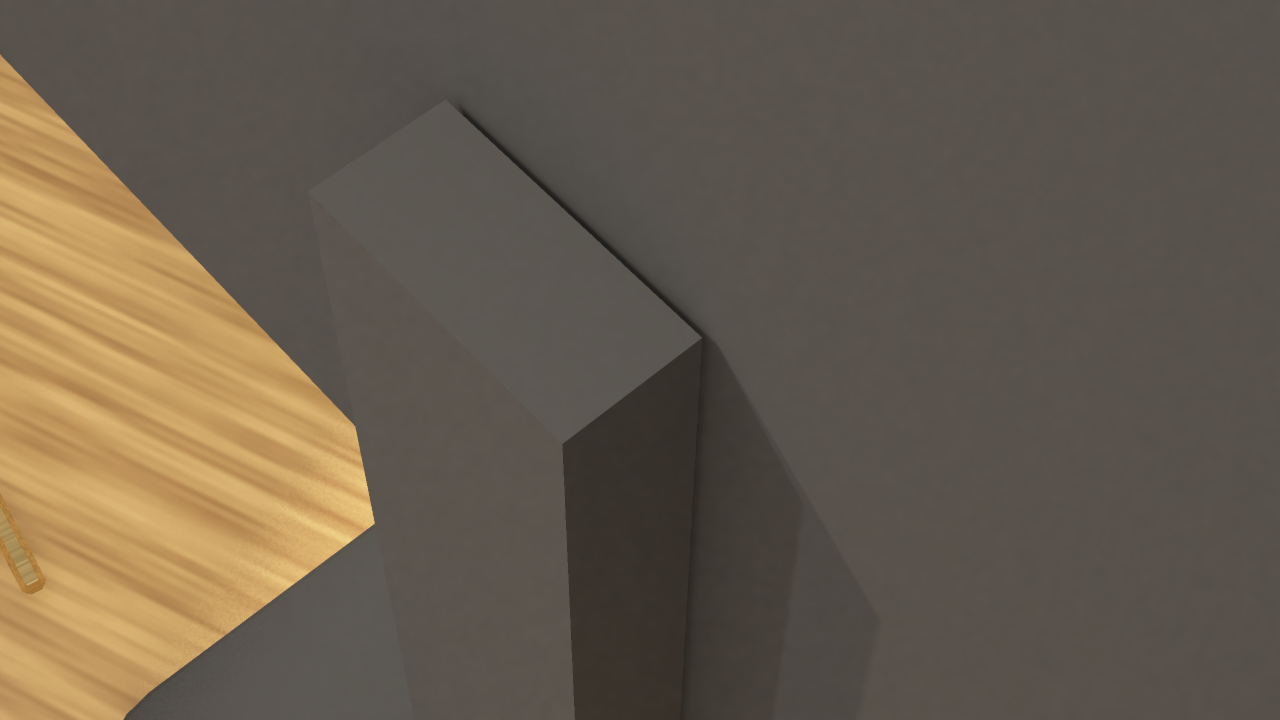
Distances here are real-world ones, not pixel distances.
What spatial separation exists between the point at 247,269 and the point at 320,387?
3.1cm

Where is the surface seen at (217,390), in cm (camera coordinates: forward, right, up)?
(62.1, -11.9, -0.9)

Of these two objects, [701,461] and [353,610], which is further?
[353,610]

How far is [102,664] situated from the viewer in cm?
57.7

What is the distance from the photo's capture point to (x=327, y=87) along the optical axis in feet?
1.19

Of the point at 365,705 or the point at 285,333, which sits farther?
the point at 365,705

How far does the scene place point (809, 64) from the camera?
238 mm

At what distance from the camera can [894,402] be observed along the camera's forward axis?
26.9cm

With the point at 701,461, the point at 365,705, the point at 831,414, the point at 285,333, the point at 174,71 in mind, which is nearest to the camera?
the point at 831,414

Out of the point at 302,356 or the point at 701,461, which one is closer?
the point at 701,461

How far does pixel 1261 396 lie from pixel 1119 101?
3.2 cm

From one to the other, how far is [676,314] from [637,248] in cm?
1.1

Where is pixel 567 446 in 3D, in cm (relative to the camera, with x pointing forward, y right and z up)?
(29.2, -1.0, -1.1)

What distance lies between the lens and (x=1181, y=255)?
8.09 inches

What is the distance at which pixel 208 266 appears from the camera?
1.615ft

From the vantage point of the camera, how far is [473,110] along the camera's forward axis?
1.046 feet

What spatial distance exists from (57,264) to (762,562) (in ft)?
1.20

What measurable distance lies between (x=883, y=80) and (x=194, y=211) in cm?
27.4

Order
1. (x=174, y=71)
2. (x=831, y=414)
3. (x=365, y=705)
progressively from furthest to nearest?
(x=365, y=705), (x=174, y=71), (x=831, y=414)

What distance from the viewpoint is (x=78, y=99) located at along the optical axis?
495 millimetres

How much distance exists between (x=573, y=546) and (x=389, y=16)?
8.2 centimetres

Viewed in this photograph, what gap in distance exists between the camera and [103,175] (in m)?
0.66

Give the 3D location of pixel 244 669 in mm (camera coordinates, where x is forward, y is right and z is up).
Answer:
(565, -101, -79)
